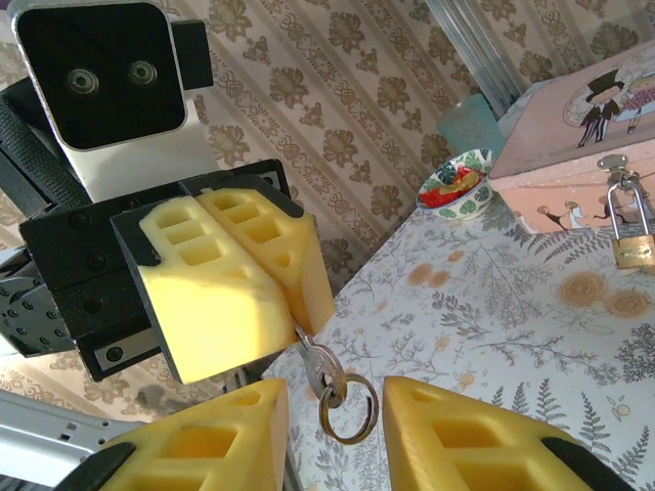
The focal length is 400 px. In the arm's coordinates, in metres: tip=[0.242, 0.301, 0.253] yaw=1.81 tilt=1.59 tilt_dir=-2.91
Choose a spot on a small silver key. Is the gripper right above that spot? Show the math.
Small silver key: pixel (325, 366)
Where the gripper would land: (335, 397)
Error right in the picture ≈ 0.004 m
Error up in the picture ≈ 0.000 m
Picture right, in the arm's axes = (cos(yaw), sin(yaw)) = (cos(1.81), sin(1.81)) = (-0.237, 0.972)
Picture up, in the arm's axes = (-sin(yaw), cos(yaw)) = (-0.972, -0.237)
Move = error right · picture right + error up · picture up = 0.004 · (-0.237, 0.972) + 0.000 · (-0.972, -0.237) = (-0.001, 0.004) m
Goal = tip + move = (0.242, 0.301) + (-0.001, 0.004) = (0.241, 0.305) m
Length of the move = √((-0.001)² + 0.004²) = 0.004 m
Lined up (within 0.02 m)? 0.004 < 0.02, so yes
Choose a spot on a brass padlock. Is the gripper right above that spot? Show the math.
Brass padlock: pixel (635, 246)
Where the gripper would land: (335, 397)
Error right in the picture ≈ 0.149 m
Error up in the picture ≈ 0.222 m
Picture right, in the arm's axes = (cos(yaw), sin(yaw)) = (cos(1.81), sin(1.81)) = (-0.237, 0.972)
Picture up, in the arm's axes = (-sin(yaw), cos(yaw)) = (-0.972, -0.237)
Move = error right · picture right + error up · picture up = 0.149 · (-0.237, 0.972) + 0.222 · (-0.972, -0.237) = (-0.251, 0.092) m
Goal = tip + move = (0.242, 0.301) + (-0.251, 0.092) = (-0.009, 0.393) m
Length of the move = √((-0.251)² + 0.092²) = 0.267 m
Lined up (within 0.02 m)? 0.267 ≥ 0.02, so no
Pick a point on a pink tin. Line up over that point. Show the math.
Pink tin: pixel (573, 153)
Where the gripper would land: (335, 397)
Error right in the picture ≈ 0.167 m
Error up in the picture ≈ 0.287 m
Picture right, in the arm's axes = (cos(yaw), sin(yaw)) = (cos(1.81), sin(1.81)) = (-0.237, 0.972)
Picture up, in the arm's axes = (-sin(yaw), cos(yaw)) = (-0.972, -0.237)
Move = error right · picture right + error up · picture up = 0.167 · (-0.237, 0.972) + 0.287 · (-0.972, -0.237) = (-0.319, 0.094) m
Goal = tip + move = (0.242, 0.301) + (-0.319, 0.094) = (-0.077, 0.395) m
Length of the move = √((-0.319)² + 0.094²) = 0.333 m
Already lined up (within 0.02 m)? 0.333 ≥ 0.02, so no
